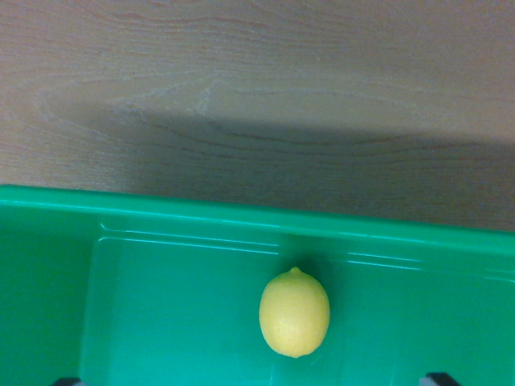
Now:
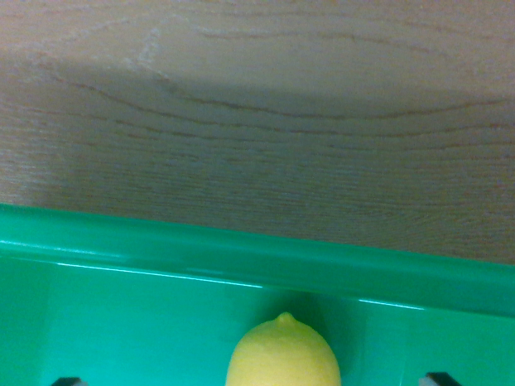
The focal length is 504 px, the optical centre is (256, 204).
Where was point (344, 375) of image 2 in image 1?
[332, 309]
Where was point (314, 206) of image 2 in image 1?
[311, 201]
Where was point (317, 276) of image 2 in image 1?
[313, 230]
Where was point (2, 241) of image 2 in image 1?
[157, 216]
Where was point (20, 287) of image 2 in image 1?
[121, 257]
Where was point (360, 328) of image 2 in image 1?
[342, 279]
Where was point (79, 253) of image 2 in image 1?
[195, 221]
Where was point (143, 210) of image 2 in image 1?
hidden
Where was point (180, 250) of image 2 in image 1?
[245, 219]
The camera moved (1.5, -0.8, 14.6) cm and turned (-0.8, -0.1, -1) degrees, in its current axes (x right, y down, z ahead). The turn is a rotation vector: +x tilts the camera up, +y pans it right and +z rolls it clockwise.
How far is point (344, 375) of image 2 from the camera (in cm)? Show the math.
Match in image 1: (332, 309)
Lens distortion: small
Corrected for the turn = (332, 309) rotated by (0.8, 0.1, 1) degrees = (331, 303)
Shift in y = 303 - 375 = -72 px
Pixels from centre = 303 - 204 = 99 px
Depth = (focal length × move down - pixels from centre × move ahead) / shift = (504 × (-0.8) - 99 × 14.6) / (-72) = (-403.2 - 1445.4) / (-72) = -1848.6 / (-72) = 25.7 cm
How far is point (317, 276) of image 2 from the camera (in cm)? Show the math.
Match in image 1: (313, 230)
Lens distortion: small
Corrected for the turn = (313, 230) rotated by (0.8, 0.1, 1) degrees = (313, 224)
Shift in y = 224 - 276 = -52 px
Pixels from centre = 224 - 204 = 20 px
Depth = (focal length × move down - pixels from centre × move ahead) / shift = (504 × (-0.8) - 20 × 14.6) / (-52) = (-403.2 - 292) / (-52) = -695.2 / (-52) = 13.4 cm
